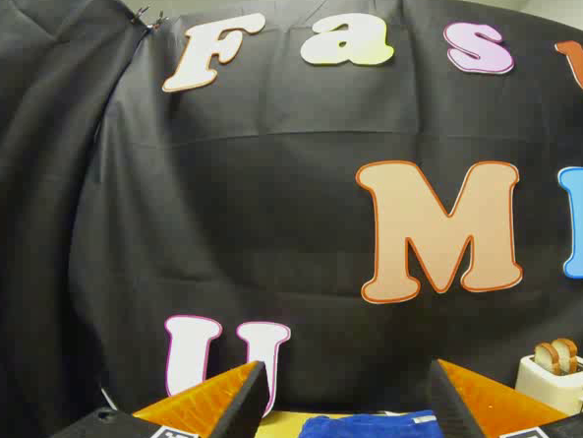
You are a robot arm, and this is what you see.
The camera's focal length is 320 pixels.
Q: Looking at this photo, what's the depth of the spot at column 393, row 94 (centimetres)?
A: Approximately 61 cm
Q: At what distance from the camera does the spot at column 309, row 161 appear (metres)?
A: Approximately 0.63 m
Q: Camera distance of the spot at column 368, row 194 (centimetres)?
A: Approximately 60 cm
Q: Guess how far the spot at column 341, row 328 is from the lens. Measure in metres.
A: Approximately 0.59 m
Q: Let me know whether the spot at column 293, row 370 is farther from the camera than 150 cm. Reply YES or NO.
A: NO
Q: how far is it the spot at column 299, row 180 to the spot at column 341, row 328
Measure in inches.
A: Approximately 14 in
